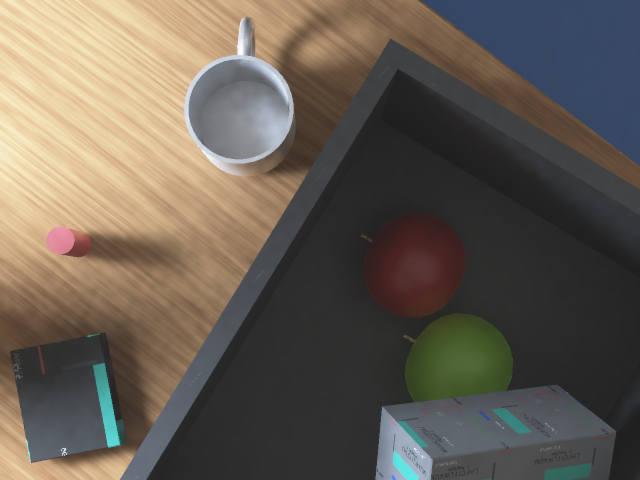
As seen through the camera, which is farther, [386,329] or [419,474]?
[386,329]

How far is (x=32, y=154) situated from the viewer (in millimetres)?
975

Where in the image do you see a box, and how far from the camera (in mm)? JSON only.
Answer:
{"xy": [68, 397], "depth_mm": 939}

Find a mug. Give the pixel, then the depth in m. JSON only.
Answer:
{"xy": [241, 110], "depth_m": 0.973}

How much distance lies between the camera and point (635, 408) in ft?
2.968

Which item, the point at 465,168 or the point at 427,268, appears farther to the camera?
the point at 465,168

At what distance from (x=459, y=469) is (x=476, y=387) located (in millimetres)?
139

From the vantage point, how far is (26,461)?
3.161ft

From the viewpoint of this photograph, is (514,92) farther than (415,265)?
Yes

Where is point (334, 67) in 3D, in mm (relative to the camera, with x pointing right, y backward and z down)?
(12, -979, -137)

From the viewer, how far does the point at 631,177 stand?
3.199ft

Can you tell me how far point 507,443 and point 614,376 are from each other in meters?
0.229

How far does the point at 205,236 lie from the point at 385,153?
156 mm

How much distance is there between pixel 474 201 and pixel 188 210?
226 mm

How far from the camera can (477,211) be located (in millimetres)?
970

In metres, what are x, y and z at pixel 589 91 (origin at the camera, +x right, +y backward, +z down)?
(0.372, -1.701, -0.205)

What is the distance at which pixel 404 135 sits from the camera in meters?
0.973

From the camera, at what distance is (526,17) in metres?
1.706

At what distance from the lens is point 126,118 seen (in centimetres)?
97.6
